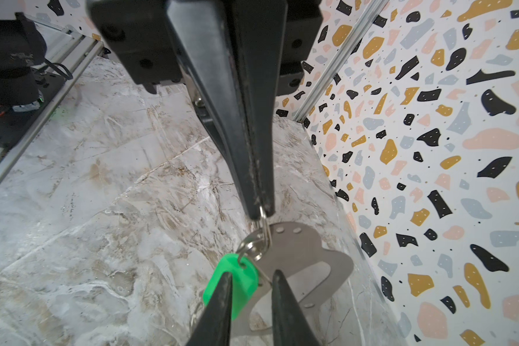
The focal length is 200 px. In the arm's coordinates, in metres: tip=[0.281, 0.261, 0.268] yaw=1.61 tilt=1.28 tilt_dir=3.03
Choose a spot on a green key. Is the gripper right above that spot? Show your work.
Green key: at (243, 277)
Going straight down, the gripper lands at: (249, 281)
Error right in the picture ≈ -0.003 m
Error up in the picture ≈ 0.001 m
Picture right, in the arm's axes = (cos(yaw), sin(yaw)) = (cos(1.61), sin(1.61)) = (-0.039, 0.999)
Picture up, in the arm's axes = (-sin(yaw), cos(yaw)) = (-0.999, -0.039)
Move = error right * picture right + error up * picture up = -0.003 * (-0.039, 0.999) + 0.001 * (-0.999, -0.039) = (-0.001, -0.003) m
Target = tip + move = (0.281, 0.261) + (-0.001, -0.003) = (0.280, 0.258) m
Distance to move = sqrt((-0.001)^2 + (-0.003)^2) = 0.003 m
Lined up (within 0.02 m)? 0.003 < 0.02, so yes
